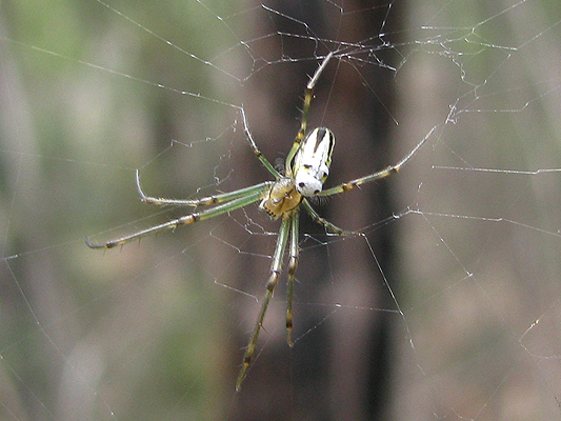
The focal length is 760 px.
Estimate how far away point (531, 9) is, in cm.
10.0
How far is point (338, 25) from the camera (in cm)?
7.6
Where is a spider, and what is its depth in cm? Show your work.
Pixel: (275, 203)
Edge pixels: (92, 247), (426, 137)
Apparent size = sqrt((426 - 92)^2 + (247 - 137)^2) = 352 px
Actual size ≈ 4.0 cm
Distance from the camera = focal length * actual size / apparent size = 760 * 4.0 / 352 = 8.6 cm
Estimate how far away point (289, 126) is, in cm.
7.9
